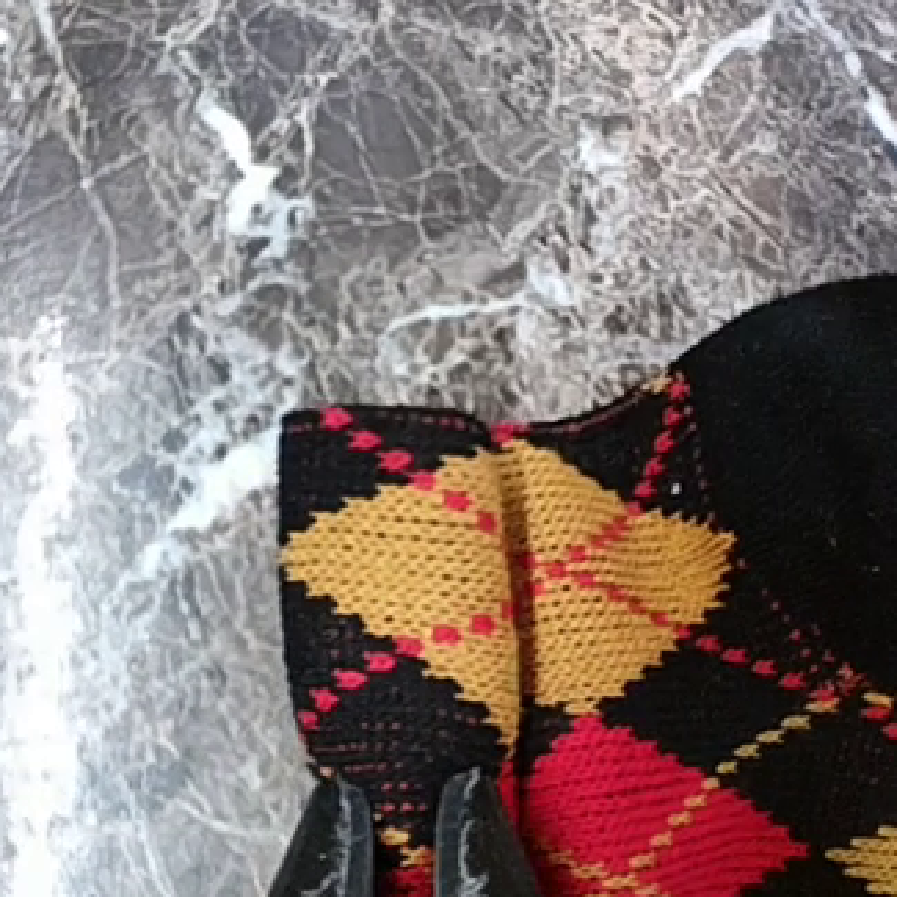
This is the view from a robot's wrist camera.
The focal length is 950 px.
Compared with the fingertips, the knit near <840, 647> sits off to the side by 5.2 cm to the right.
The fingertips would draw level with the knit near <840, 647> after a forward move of 1.3 cm.
